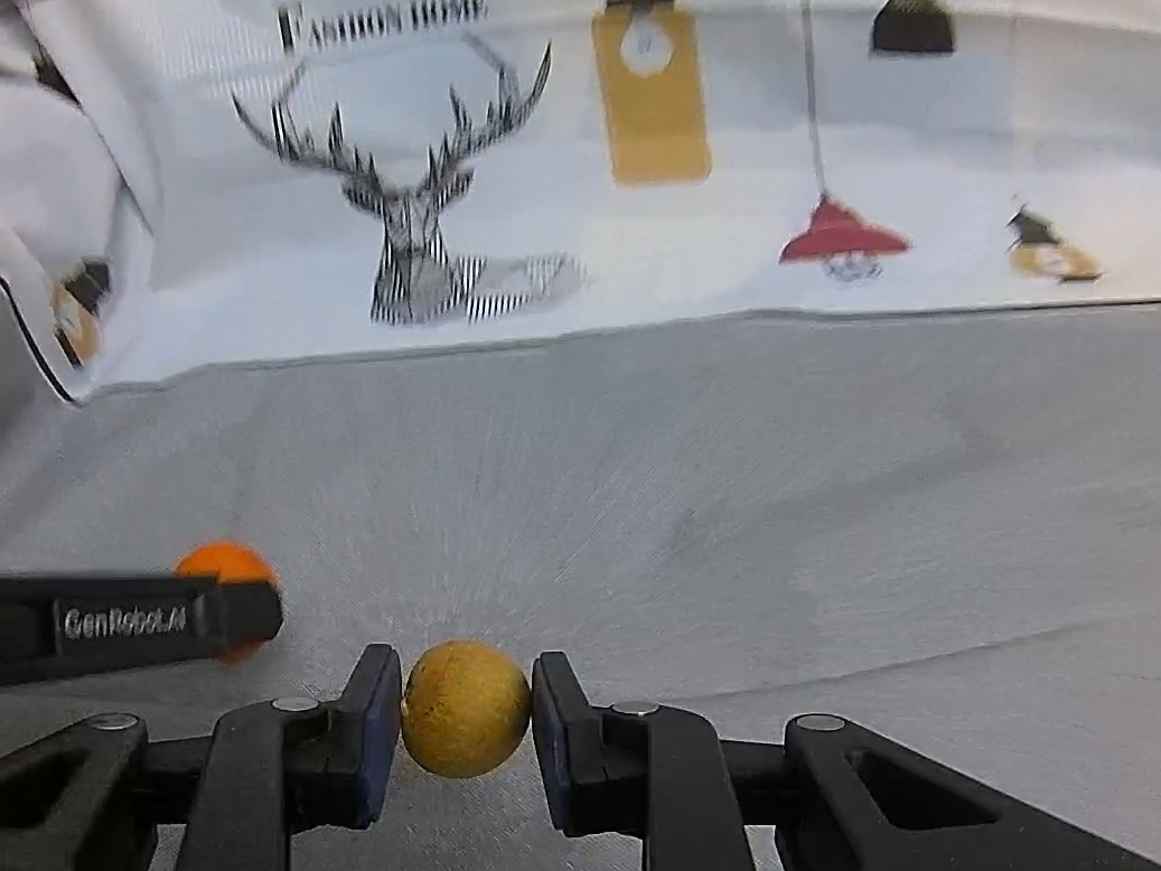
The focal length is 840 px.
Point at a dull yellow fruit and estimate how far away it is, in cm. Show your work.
Location: (466, 704)
Opposite edges: (466, 640), (466, 777)
Size in the image = 777 − 640 = 137 px
Physical size ≈ 2.3 cm
Distance from the camera = focal length × physical size / size in the image = 840 × 2.3 / 137 = 14.1 cm
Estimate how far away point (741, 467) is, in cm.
33.6
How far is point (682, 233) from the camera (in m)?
0.467
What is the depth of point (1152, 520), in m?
0.267
